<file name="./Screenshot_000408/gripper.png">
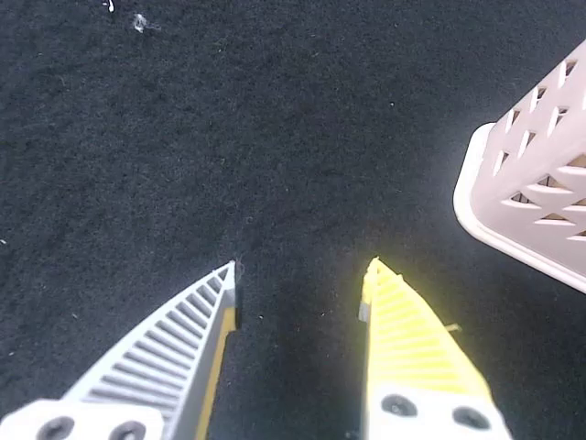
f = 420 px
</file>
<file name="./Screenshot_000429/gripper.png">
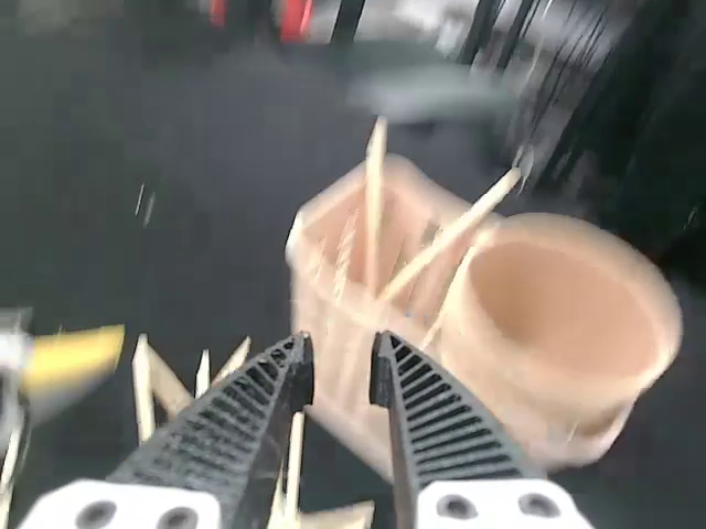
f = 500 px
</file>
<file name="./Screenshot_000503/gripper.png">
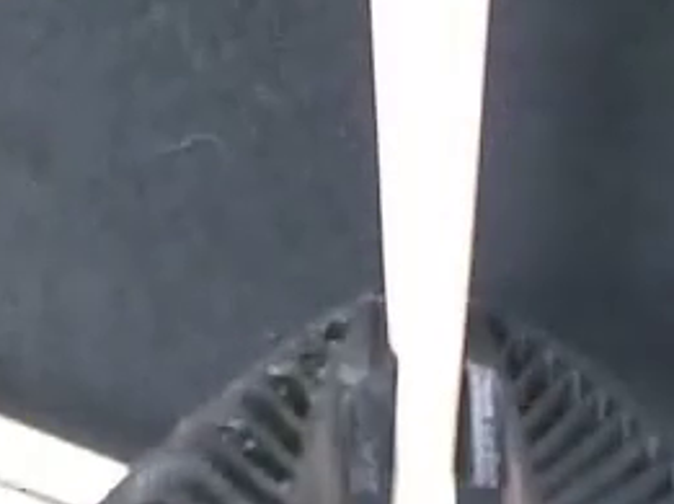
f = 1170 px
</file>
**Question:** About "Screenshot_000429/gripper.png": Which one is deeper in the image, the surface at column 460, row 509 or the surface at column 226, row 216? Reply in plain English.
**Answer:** The farther one is the surface at column 226, row 216.

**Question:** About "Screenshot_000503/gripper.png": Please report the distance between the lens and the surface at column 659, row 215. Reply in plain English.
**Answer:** The camera is 16.7 centimeters from the surface at column 659, row 215.

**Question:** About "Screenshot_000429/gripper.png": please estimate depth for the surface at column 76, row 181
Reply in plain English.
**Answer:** It's roughly 37.2 centimeters from the lens.

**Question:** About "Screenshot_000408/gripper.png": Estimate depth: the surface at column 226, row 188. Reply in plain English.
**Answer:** Roughly 18.5 centimeters.

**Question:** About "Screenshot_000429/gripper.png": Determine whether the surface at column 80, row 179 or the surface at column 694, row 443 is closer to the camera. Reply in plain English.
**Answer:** The surface at column 694, row 443 is closest.

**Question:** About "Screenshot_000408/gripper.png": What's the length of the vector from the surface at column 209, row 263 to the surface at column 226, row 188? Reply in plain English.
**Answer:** It's about 3.5 centimeters.

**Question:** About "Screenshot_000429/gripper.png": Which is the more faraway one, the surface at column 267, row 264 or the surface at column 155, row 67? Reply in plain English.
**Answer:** I'd go with the surface at column 155, row 67.

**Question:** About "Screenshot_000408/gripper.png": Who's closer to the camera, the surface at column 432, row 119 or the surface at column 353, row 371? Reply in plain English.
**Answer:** It looks like the surface at column 353, row 371 is nearer.

